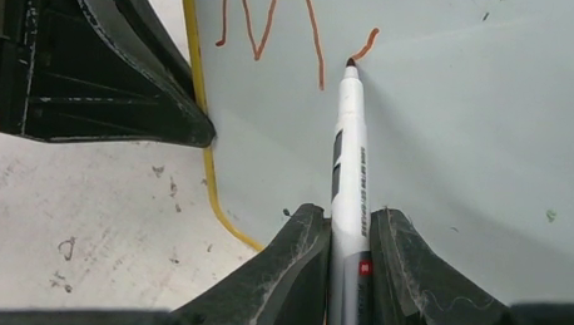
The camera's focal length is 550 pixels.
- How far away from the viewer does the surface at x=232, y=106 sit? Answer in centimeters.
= 24.1
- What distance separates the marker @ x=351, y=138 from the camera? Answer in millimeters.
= 152
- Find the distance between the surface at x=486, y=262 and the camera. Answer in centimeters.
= 19.6
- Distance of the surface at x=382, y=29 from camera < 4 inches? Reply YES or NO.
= NO.
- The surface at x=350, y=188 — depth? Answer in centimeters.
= 13.7
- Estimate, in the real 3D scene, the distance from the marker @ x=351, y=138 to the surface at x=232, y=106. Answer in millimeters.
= 100
